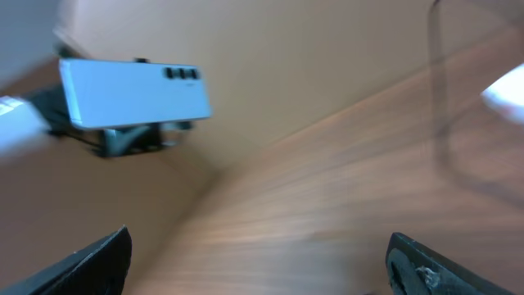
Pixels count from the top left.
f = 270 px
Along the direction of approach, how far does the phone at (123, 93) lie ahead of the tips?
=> 0.192 m
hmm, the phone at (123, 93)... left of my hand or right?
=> left
